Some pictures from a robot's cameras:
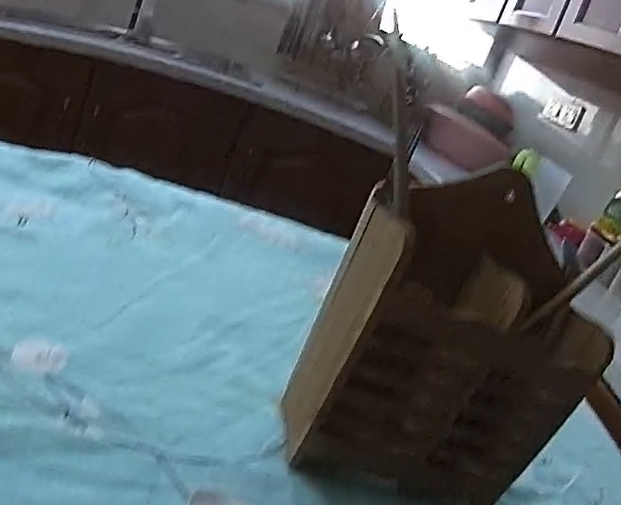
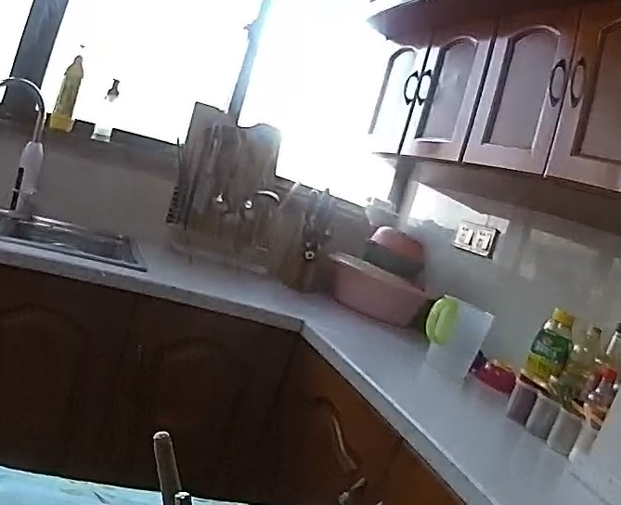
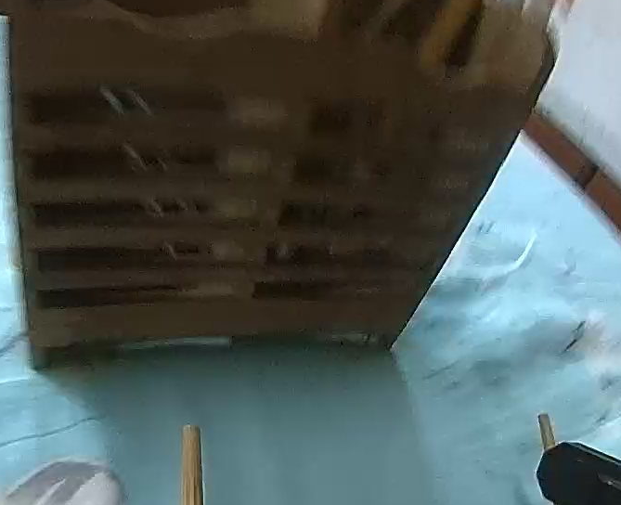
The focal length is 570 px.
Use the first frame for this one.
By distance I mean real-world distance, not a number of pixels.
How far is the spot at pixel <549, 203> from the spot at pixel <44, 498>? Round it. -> 1.4 m
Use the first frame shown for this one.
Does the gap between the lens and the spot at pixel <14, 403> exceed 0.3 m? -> no
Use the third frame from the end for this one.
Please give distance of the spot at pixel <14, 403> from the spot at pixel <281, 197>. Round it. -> 1.1 m
